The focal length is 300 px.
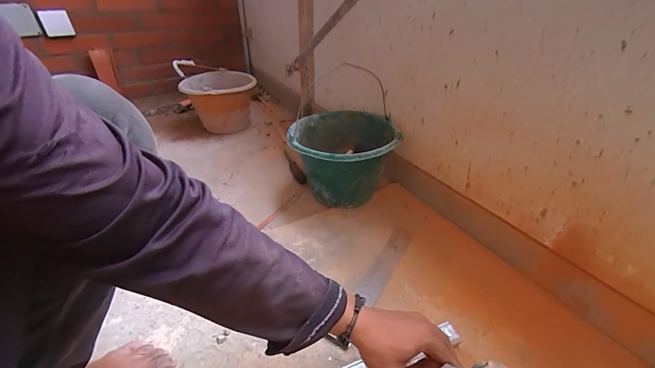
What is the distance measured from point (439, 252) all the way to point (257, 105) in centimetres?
101.5

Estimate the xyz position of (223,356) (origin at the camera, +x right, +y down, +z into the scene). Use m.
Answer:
(-0.160, 0.265, 0.459)

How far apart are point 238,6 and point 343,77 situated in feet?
2.587

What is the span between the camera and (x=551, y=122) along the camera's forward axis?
18.52 inches

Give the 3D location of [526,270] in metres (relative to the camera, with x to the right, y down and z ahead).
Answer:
(0.378, 0.164, 0.568)

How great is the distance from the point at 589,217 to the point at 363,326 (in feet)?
1.306

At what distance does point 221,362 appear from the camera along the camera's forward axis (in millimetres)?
451

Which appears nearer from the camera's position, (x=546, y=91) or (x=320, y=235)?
(x=546, y=91)

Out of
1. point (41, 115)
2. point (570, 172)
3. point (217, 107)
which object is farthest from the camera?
point (217, 107)

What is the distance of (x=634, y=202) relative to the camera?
41.1cm

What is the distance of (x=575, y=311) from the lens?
505 millimetres

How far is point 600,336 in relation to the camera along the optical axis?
0.479m

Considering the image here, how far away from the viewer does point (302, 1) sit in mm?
759

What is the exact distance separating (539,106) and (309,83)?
0.601m

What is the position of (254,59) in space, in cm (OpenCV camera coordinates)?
(-36.6, -62.1, 149.0)

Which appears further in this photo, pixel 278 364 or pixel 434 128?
pixel 434 128

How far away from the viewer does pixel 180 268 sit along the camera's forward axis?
26.9cm

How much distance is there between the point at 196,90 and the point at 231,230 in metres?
0.848

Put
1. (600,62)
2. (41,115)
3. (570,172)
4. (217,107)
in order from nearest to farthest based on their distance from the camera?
(41,115) → (600,62) → (570,172) → (217,107)

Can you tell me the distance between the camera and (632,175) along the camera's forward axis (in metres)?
0.406

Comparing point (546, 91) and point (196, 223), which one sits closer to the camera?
point (196, 223)

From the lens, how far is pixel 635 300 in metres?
0.441

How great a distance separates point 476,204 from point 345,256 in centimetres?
29.8
